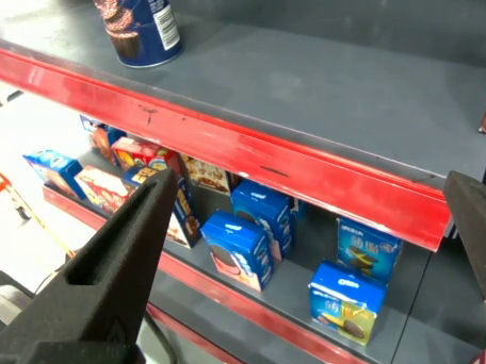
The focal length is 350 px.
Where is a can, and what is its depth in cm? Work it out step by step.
Position in the image: (139, 20)
Edges: (108, 33), (178, 33)
Apparent size = 178 - 108 = 70 px
True size ≈ 6.4 cm
Depth = focal length · true size / apparent size = 350 · 6.4 / 70 = 32.0 cm
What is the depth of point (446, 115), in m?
0.26
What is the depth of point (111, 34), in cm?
32.8
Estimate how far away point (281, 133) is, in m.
0.27
